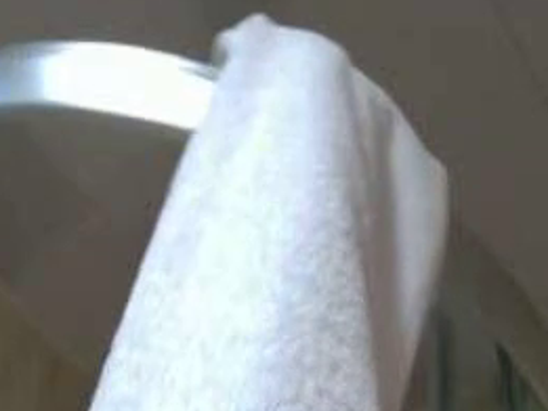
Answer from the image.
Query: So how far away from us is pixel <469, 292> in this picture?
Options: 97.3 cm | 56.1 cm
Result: 56.1 cm
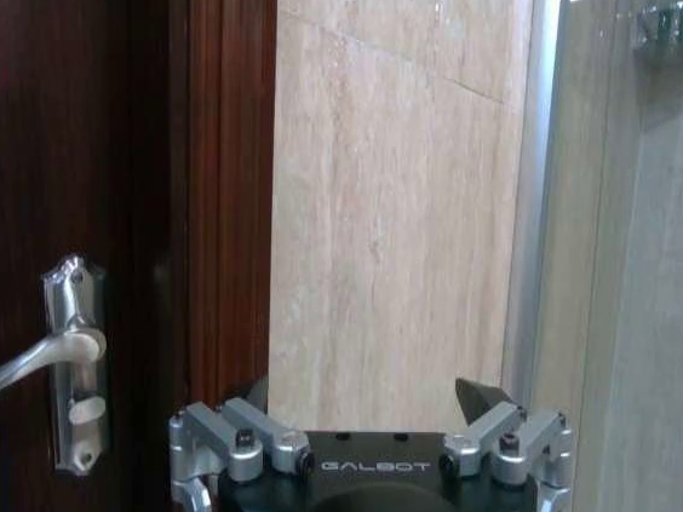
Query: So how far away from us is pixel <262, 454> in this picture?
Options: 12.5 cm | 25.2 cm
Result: 12.5 cm
